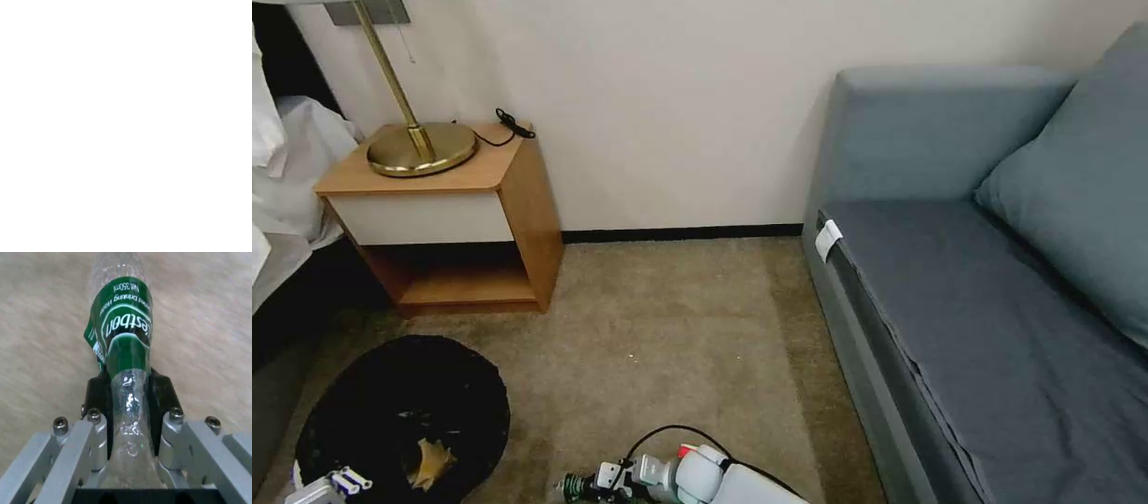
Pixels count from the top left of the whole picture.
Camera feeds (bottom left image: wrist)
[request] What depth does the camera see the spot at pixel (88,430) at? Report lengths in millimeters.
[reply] Around 75 millimeters.
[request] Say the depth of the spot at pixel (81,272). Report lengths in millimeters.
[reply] Around 184 millimeters.
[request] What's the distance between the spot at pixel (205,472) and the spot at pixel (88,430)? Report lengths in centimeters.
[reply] Around 4.9 centimeters.
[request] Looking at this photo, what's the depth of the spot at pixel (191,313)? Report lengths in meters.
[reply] Around 0.196 meters.
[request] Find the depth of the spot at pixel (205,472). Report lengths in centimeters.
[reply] Around 6.9 centimeters.
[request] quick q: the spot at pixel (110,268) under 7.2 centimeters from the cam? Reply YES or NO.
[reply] NO.
